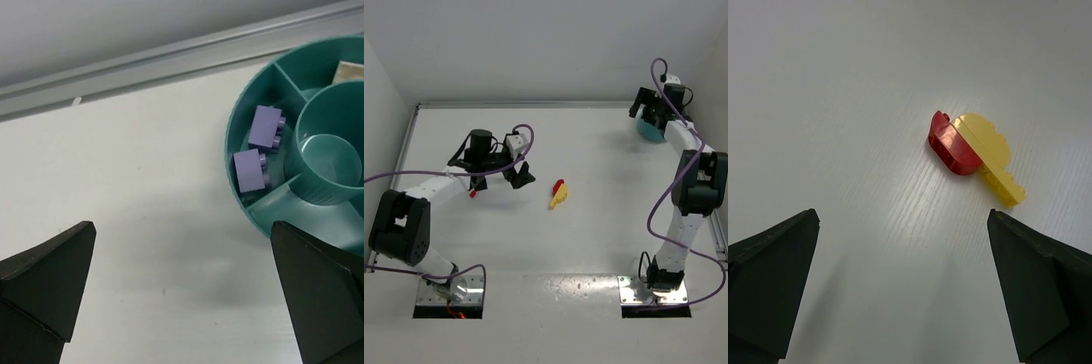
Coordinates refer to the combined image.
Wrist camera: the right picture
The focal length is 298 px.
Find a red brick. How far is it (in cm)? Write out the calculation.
Pixel: (952, 145)
Opposite edges: (932, 121), (971, 173)
Apparent size = √((971 − 932)² + (173 − 121)²) = 65 px
Physical size ≈ 6.0 cm
Depth = focal length × physical size / apparent size = 298 × 6.0 / 65 = 27.5 cm
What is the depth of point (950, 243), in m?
0.27
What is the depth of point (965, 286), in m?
0.26
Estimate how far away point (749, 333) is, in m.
0.09
